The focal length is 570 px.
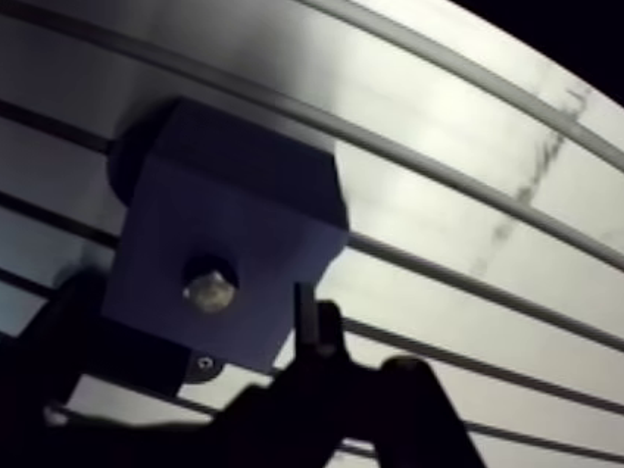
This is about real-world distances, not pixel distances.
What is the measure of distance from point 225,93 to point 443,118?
9.9cm

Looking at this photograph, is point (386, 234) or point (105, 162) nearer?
point (105, 162)

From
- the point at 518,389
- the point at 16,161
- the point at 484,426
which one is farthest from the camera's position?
the point at 484,426

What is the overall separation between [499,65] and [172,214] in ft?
0.513

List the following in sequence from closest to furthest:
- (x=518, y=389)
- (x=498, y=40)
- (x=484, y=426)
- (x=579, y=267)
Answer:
(x=498, y=40) < (x=579, y=267) < (x=518, y=389) < (x=484, y=426)

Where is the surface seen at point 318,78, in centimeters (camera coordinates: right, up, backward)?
(0.3, 6.7, -23.9)

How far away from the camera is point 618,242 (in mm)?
286

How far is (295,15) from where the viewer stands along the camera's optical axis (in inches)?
8.86

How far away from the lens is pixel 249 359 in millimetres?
226

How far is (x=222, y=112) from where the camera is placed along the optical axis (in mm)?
243

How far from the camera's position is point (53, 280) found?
289 mm

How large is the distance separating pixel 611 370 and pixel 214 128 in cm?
30.1

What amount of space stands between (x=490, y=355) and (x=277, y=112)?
0.193 metres

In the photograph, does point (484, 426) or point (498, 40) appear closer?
point (498, 40)

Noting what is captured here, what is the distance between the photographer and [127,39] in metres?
0.232

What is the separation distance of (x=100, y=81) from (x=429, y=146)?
15.3 cm

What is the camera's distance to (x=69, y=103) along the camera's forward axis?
0.240 meters

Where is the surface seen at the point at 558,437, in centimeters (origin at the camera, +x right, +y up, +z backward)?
(18.5, -15.1, -37.2)

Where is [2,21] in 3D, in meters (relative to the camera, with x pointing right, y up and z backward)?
(-0.141, 0.098, -0.217)

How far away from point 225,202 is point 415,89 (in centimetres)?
10.6

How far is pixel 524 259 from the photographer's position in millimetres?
289

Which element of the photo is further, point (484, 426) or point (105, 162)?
point (484, 426)

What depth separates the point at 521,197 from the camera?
27.0 cm
